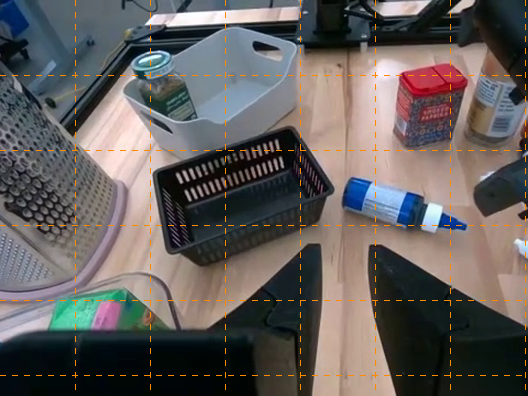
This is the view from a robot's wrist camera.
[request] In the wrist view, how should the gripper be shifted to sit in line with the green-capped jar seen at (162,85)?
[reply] 7.4 inches to the left; 1.6 inches up.
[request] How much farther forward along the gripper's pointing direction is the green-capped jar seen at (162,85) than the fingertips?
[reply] 13.2 inches.
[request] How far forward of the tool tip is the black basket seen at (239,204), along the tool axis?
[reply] 10.8 inches.
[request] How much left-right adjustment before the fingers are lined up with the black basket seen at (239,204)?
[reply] 3.7 inches to the left.
